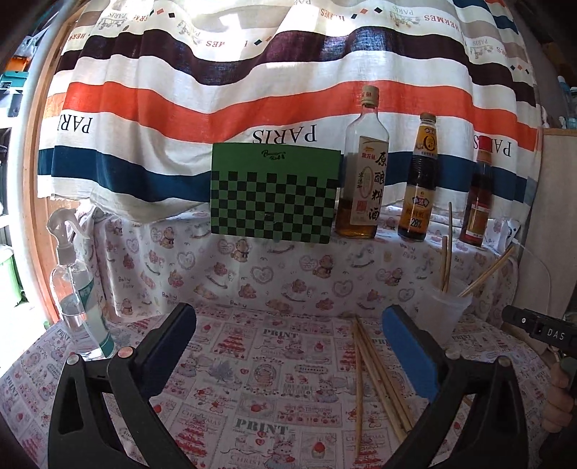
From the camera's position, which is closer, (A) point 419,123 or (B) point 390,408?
(B) point 390,408

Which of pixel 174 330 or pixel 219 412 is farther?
pixel 219 412

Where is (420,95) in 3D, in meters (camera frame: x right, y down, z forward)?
(0.262, -0.286, 0.305)

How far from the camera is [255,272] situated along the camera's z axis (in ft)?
1.14

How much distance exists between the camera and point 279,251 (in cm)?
33.8

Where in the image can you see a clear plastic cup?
[445,310]

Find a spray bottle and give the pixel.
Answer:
(75, 288)

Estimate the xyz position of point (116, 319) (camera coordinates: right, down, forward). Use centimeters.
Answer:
(-40.0, 18.4, 37.9)

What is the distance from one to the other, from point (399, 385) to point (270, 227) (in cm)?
28.7

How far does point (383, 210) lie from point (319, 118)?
0.744 feet

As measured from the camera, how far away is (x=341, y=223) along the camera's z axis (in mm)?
351

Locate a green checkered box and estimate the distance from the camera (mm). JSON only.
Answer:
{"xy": [275, 194], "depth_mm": 291}

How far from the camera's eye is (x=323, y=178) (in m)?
0.28

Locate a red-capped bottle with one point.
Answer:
(478,198)

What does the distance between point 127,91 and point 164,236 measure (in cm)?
29.3

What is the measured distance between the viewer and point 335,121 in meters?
0.34

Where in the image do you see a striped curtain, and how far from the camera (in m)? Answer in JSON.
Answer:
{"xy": [252, 90], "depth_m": 0.292}

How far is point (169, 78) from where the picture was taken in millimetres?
269

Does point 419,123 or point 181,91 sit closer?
point 181,91

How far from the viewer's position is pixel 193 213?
0.40 meters

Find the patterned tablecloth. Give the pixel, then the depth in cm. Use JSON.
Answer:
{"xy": [252, 360], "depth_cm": 26.5}

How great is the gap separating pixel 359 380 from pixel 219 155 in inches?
13.82

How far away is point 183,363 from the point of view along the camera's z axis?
0.774 ft
